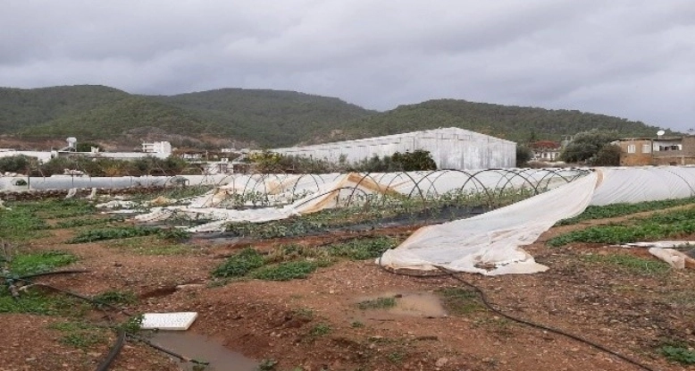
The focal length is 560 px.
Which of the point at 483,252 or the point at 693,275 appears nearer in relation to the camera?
the point at 693,275

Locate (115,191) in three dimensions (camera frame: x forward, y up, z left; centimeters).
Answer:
(2747, -31, 1147)

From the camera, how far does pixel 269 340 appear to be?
566 cm

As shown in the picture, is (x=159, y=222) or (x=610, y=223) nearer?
(x=610, y=223)

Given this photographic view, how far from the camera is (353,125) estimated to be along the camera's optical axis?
66438 mm

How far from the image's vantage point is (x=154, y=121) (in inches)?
2549

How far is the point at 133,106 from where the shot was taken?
65.9 meters

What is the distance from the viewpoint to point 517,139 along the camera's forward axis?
59625mm

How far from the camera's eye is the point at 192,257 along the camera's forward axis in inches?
402

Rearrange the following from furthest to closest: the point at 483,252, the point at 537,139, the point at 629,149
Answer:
the point at 537,139, the point at 629,149, the point at 483,252

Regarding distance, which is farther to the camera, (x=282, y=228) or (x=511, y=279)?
(x=282, y=228)

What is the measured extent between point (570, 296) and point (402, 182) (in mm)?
14154

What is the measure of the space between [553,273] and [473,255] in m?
1.33

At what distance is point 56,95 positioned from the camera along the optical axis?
71.1m

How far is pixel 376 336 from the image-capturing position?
5.33m

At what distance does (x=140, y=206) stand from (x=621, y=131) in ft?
203

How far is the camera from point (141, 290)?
766 cm

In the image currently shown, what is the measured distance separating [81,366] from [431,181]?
16.9 m

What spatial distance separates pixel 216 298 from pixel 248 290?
0.42 metres

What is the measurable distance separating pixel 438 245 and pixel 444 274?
149 centimetres

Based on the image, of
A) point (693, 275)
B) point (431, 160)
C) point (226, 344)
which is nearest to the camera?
point (226, 344)

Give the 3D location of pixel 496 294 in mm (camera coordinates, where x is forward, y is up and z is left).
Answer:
(6797, -1334, -1820)

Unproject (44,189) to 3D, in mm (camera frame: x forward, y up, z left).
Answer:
(26703, -215, 14583)
